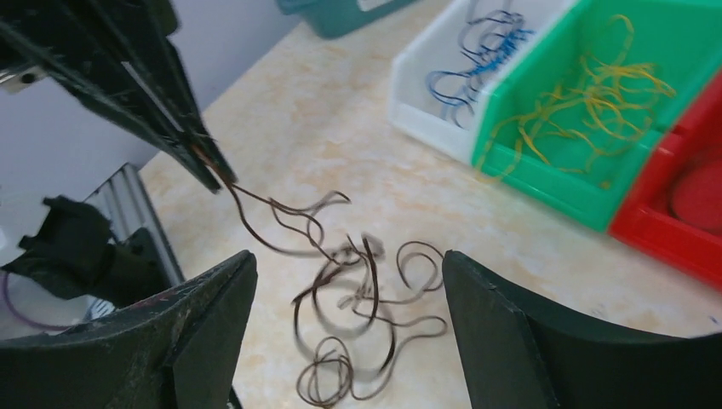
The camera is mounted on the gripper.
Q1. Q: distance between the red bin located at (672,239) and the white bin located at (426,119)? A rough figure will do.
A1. approx. 0.22 m

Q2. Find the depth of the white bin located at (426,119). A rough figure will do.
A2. approx. 0.37 m

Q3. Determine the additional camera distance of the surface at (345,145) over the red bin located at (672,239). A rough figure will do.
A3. approx. 0.23 m

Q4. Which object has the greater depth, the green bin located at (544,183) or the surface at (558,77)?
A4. the surface at (558,77)

